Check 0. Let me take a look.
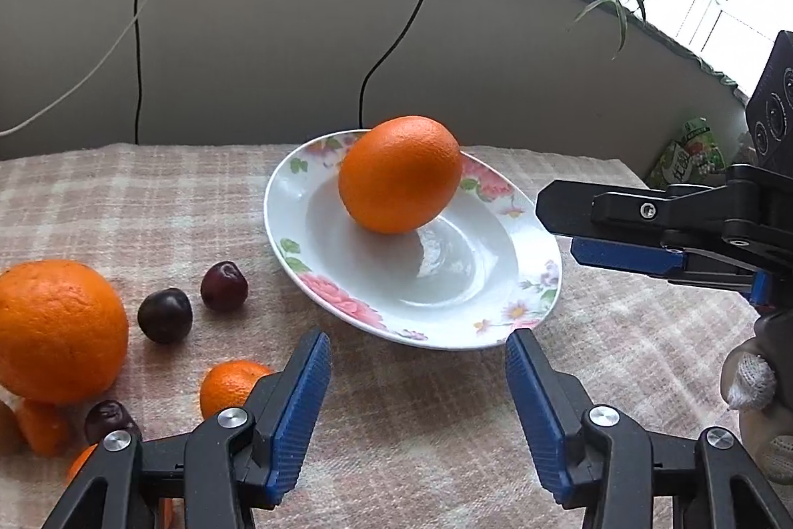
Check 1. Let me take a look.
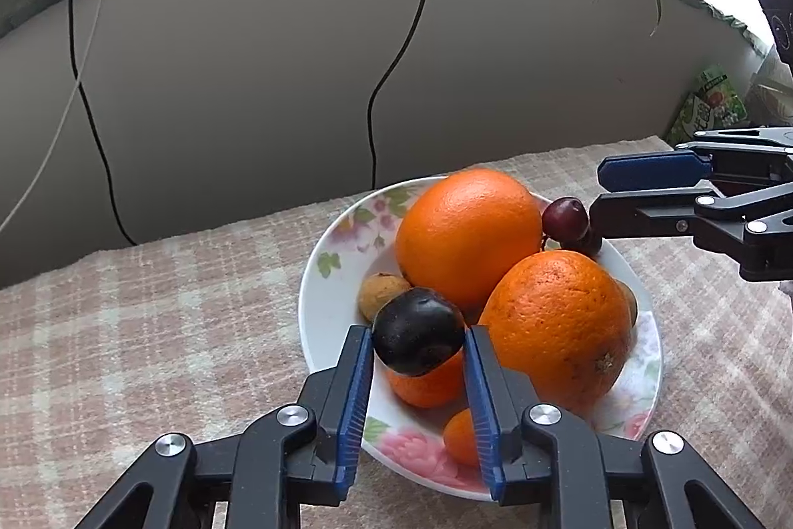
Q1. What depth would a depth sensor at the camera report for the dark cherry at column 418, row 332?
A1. ~0.113 m.

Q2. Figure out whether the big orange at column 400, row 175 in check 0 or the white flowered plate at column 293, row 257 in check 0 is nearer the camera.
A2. The white flowered plate.

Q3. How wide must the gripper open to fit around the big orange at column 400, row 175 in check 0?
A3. ~0.076 m.

